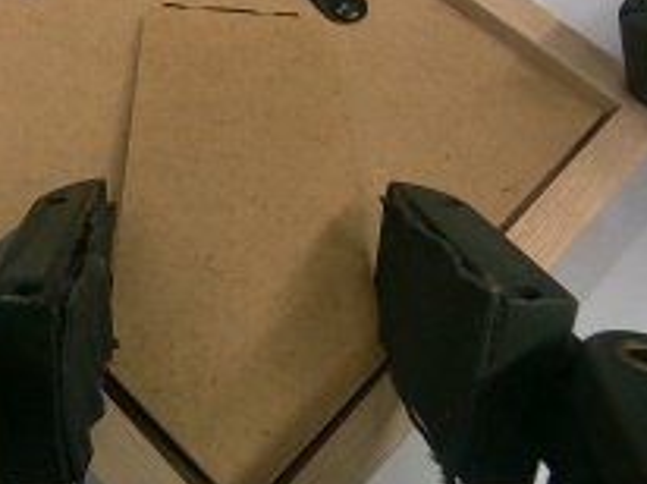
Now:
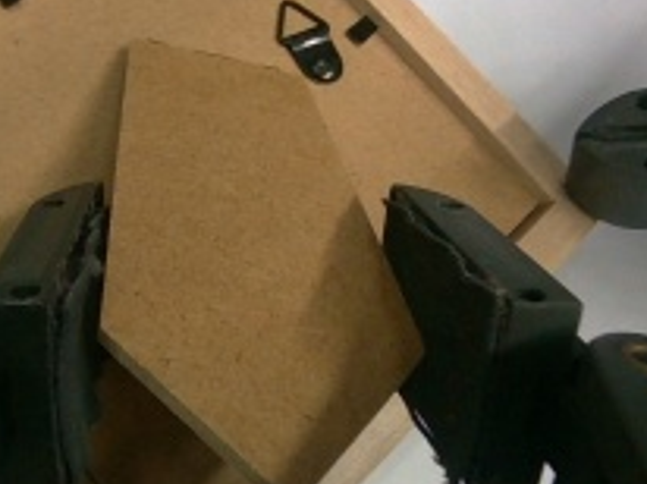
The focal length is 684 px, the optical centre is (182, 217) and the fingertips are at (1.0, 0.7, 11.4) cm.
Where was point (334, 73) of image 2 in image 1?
[359, 13]
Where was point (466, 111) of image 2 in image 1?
[505, 29]
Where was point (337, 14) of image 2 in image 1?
out of view
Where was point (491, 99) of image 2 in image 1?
[531, 11]
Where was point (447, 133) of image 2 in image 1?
[488, 55]
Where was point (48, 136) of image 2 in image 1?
[73, 103]
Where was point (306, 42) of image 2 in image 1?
out of view
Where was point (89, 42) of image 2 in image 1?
[108, 15]
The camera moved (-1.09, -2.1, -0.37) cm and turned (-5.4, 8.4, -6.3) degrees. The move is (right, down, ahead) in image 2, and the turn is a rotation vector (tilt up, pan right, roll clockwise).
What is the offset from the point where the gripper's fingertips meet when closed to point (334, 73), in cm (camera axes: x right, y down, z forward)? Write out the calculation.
Same point in image 1: (359, 13)
Lens distortion: small
Without the rotation = (359, 13) rotated by (5.4, -8.4, 6.3) degrees = (284, -37)
Disparity in y = -37 - 73 = -110 px
Pixels from centre = -37 - 217 = -254 px
Depth = (focal length · move down - pixels from centre · move ahead) / disparity = (684 · (-2.1) - (-254) · (-0.37)) / (-110) = (-1436.4 - 93.98) / (-110) = -1530.38 / (-110) = 13.9 cm
Right of the camera = (x - centre x) · depth / focal length = (334 - 182) · 13.9 / 684 = 3.1 cm
Down from the camera = (y - centre y) · depth / focal length = (73 - 217) · 13.9 / 684 = -2.9 cm
Offset = (right, down, depth) - fingertips = (3.1, -2.9, 13.9) - (1.0, 0.7, 11.4) = (2.1, -3.6, 2.5) cm
Would the fingertips close on that exact spot? no
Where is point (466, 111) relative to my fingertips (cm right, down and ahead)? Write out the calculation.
Same point in image 1: (505, 29)
Lens distortion: small
Without the rotation = (505, 29) rotated by (5.4, -8.4, 6.3) degrees = (418, 2)
Disparity in y = 2 - 111 = -109 px
Pixels from centre = 2 - 217 = -215 px
Depth = (focal length · move down - pixels from centre · move ahead) / disparity = (684 · (-2.1) - (-215) · (-0.37)) / (-109) = (-1436.4 - 79.55) / (-109) = -1515.95 / (-109) = 13.9 cm
Right of the camera = (x - centre x) · depth / focal length = (466 - 182) · 13.9 / 684 = 5.8 cm
Down from the camera = (y - centre y) · depth / focal length = (111 - 217) · 13.9 / 684 = -2.2 cm
Offset = (right, down, depth) - fingertips = (5.8, -2.2, 13.9) - (1.0, 0.7, 11.4) = (4.8, -2.9, 2.5) cm
Would the fingertips close on that exact spot? no
